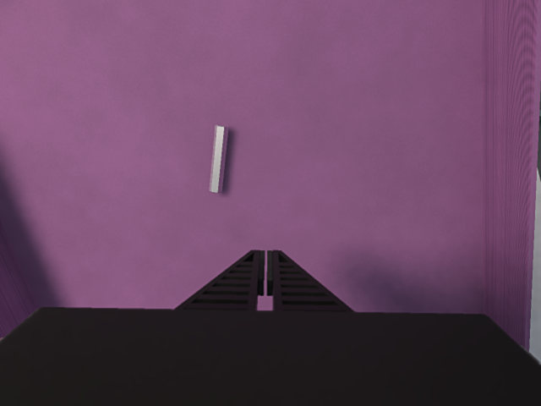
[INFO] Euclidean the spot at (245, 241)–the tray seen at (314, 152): 7.3 centimetres
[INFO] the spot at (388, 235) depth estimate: 19.0 centimetres
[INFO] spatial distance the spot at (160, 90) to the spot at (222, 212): 8.1 centimetres
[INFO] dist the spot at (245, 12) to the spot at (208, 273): 16.0 centimetres
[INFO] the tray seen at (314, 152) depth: 17.7 centimetres
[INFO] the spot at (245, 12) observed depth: 15.8 centimetres
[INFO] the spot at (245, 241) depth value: 19.4 centimetres
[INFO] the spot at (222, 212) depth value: 18.9 centimetres
